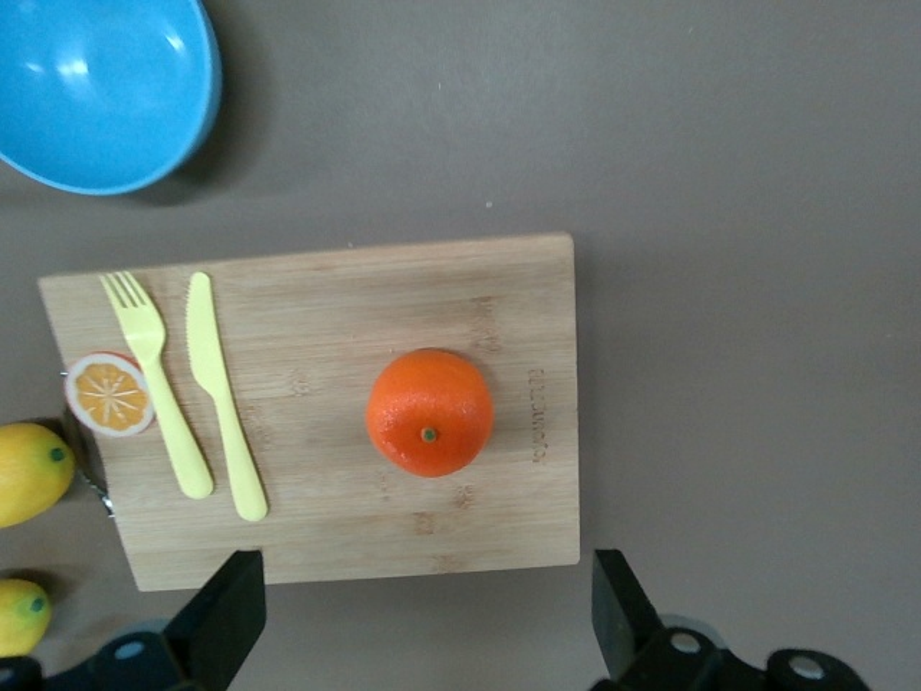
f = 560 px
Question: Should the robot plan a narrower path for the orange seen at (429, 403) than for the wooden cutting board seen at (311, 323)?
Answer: yes

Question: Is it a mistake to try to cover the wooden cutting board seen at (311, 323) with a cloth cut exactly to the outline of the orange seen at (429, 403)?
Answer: yes

